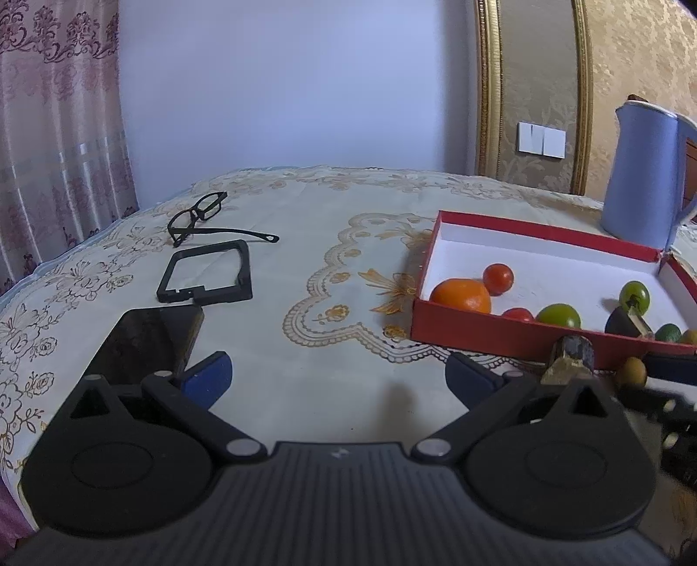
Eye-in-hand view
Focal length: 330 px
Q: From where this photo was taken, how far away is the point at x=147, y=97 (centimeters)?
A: 90.4 cm or so.
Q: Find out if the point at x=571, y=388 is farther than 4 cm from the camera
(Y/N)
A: Y
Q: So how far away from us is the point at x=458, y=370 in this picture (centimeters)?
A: Its depth is about 11.5 cm.
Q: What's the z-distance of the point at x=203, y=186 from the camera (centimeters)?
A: 66.2 cm or so.
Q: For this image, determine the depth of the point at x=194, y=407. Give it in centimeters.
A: It's 7.6 cm away.
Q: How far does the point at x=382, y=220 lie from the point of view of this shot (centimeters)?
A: Looks like 42.3 cm.
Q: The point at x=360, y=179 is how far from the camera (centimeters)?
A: About 62.6 cm from the camera.
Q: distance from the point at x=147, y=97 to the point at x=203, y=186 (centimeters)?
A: Best guess: 65.2 cm.
